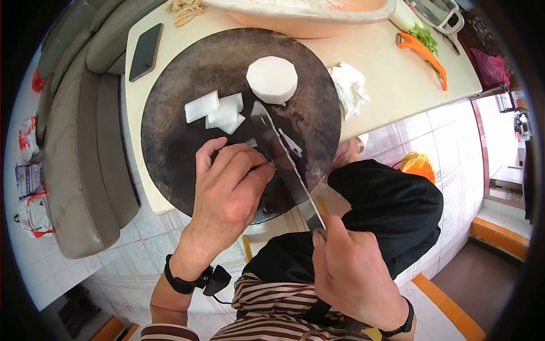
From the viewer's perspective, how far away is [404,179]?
0.834 ft

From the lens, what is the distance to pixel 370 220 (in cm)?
26.0

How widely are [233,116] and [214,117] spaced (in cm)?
2.7

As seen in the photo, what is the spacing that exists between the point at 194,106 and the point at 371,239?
26.2cm

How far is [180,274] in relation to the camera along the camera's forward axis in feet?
0.624

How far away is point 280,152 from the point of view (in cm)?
22.0

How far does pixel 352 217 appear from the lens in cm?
32.8

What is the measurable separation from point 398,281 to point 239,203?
1287mm

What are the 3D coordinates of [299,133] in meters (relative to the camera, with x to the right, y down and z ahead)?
(0.036, -0.058, 0.216)

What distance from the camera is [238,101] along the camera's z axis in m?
0.204

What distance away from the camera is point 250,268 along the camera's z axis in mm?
339

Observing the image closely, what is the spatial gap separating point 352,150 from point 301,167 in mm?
357

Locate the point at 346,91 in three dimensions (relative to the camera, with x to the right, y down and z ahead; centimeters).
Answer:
(11.8, -13.9, 23.2)

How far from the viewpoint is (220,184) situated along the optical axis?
16.0cm

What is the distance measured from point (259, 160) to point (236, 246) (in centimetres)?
68.9

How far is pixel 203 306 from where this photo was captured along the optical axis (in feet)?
2.913

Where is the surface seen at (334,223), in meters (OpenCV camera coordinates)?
(0.056, 0.038, 0.143)
